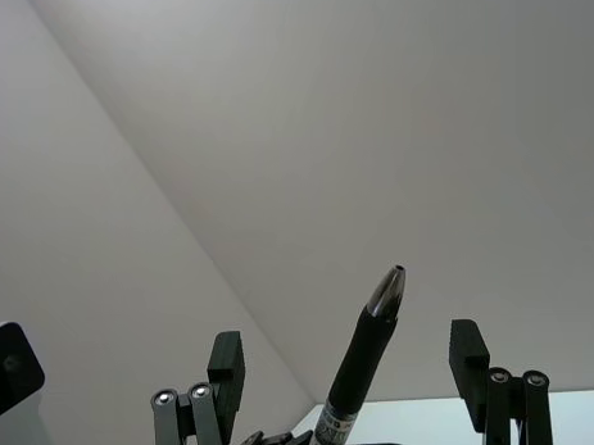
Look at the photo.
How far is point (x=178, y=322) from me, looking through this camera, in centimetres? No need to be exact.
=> 82
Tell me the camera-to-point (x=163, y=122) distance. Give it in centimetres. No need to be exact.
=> 78
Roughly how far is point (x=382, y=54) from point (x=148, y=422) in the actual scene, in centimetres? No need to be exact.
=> 61
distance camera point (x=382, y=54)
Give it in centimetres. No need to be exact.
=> 43
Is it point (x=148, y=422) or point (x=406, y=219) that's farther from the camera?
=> point (x=148, y=422)
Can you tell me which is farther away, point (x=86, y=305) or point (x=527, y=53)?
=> point (x=86, y=305)
